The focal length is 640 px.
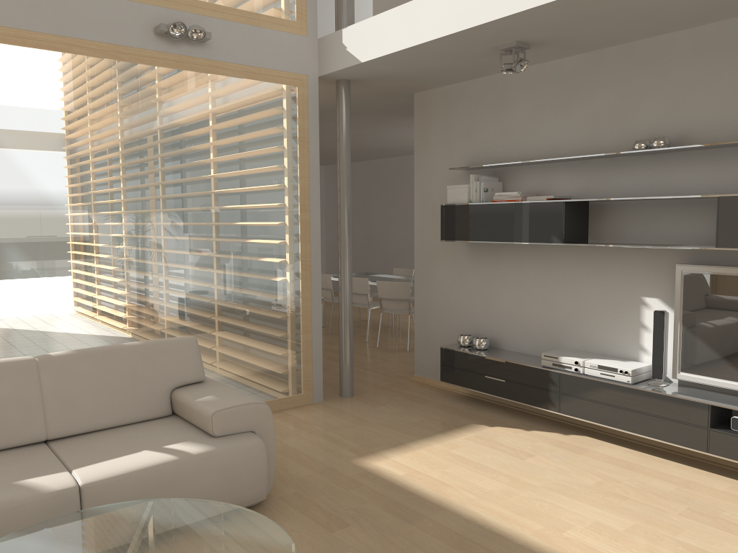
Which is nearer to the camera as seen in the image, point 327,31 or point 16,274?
point 16,274

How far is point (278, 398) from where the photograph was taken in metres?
5.16

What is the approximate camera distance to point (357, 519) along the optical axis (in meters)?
3.29

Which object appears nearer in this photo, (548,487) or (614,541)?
(614,541)

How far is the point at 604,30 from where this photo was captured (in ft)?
13.1

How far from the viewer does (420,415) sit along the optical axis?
501 centimetres

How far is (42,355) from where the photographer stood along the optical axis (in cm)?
335

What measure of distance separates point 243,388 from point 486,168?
2623 mm

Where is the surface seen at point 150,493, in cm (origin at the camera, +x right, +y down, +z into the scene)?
(-100, 99, 292)

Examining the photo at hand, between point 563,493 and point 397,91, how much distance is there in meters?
3.76

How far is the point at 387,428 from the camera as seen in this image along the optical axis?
471 centimetres

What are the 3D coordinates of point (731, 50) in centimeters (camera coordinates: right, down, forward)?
(214, -134, 378)

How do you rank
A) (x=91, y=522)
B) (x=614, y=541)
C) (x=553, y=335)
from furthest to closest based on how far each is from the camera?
(x=553, y=335) → (x=614, y=541) → (x=91, y=522)

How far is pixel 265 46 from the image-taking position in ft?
16.0

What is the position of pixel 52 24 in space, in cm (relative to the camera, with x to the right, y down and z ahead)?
(-197, -156, 397)

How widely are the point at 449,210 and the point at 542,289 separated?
38.8 inches

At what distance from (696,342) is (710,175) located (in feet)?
3.38

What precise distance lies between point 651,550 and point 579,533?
1.07 ft

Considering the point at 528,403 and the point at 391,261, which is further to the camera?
the point at 391,261

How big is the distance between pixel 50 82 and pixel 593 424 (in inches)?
170

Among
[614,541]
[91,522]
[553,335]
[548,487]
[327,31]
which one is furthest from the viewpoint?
[327,31]

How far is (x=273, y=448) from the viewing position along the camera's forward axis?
11.5 ft

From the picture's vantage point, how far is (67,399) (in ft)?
10.9
